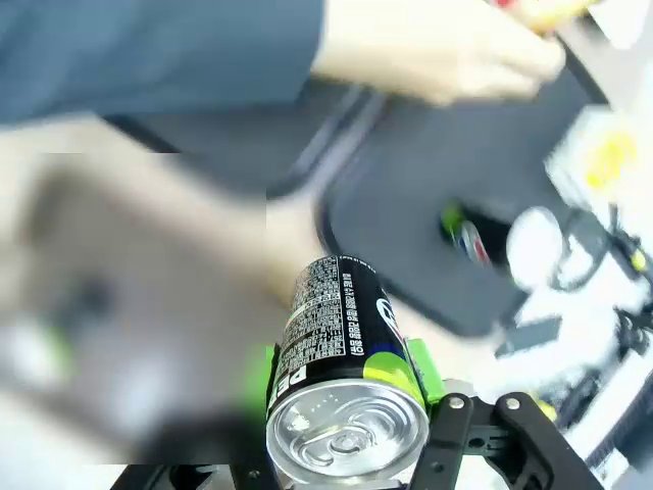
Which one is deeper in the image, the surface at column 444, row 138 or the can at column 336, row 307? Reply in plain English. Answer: The surface at column 444, row 138, by depth.
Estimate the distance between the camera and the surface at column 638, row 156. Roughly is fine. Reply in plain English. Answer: It's 26 centimetres away.
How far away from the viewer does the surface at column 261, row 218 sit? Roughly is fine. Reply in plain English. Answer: About 31 centimetres from the camera.
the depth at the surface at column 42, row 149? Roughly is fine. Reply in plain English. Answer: Close to 26 centimetres.
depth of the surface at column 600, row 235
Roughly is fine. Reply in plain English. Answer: Roughly 55 centimetres.
